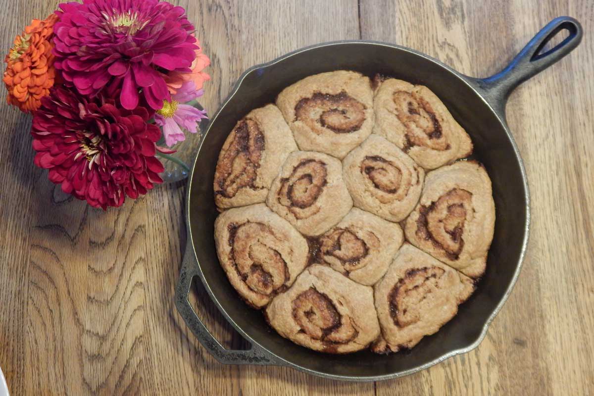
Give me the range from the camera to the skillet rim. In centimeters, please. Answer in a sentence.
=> Along the camera's viewing axis, the skillet rim is 56.7 cm out.
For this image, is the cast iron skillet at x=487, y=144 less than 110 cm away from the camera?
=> Yep.
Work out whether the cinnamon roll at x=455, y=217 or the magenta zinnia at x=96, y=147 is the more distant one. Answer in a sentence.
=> Of the cinnamon roll at x=455, y=217 and the magenta zinnia at x=96, y=147, the camera is farther from the cinnamon roll.
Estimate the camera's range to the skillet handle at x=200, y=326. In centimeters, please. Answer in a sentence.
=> The distance from the camera to the skillet handle at x=200, y=326 is 56.1 cm.
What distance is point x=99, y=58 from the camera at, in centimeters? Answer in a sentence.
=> From the viewpoint of this photo, point x=99, y=58 is 44.2 cm away.
